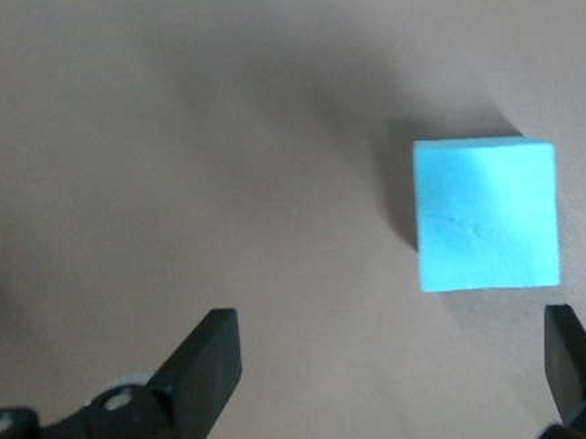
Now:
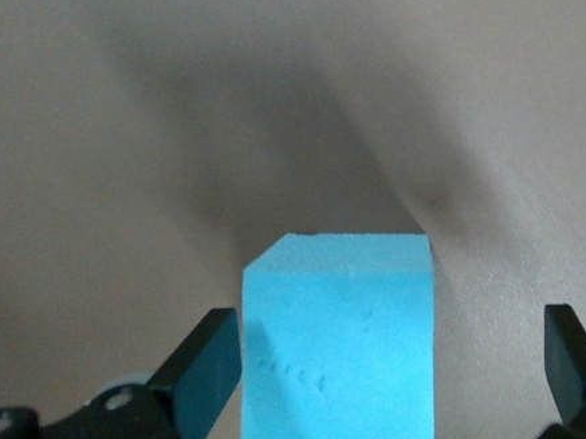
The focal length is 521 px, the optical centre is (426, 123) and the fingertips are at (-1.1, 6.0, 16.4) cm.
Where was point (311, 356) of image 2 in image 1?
[468, 210]
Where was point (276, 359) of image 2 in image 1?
[443, 212]
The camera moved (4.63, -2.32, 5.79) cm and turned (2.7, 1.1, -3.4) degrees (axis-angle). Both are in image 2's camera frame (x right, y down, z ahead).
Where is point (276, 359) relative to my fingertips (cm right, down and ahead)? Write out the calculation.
Match in image 1: (443, 212)
Lens distortion: small
Corrected for the turn = (443, 212) rotated by (-2.7, -1.1, 3.4) degrees = (427, 238)
Disparity in x = 427 - 276 = 151 px
Pixels from centre = 427 - 426 = 1 px
Depth = (focal length · move right - pixels from centre · move ahead) / disparity = (521 · 4.63 - 1 · 5.79) / 151 = (2412.23 - 5.79) / 151 = 2406.44 / 151 = 15.9 cm
Right of the camera = (x - centre x) · depth / focal length = (276 - 426) · 15.9 / 521 = -4.6 cm
Down from the camera = (y - centre y) · depth / focal length = (359 - 123) · 15.9 / 521 = 7.2 cm
Offset = (right, down, depth) - fingertips = (-4.6, 7.2, 15.9) - (-1.1, 6.0, 16.4) = (-3.5, 1.2, -0.5) cm
Between the fingers? maybe
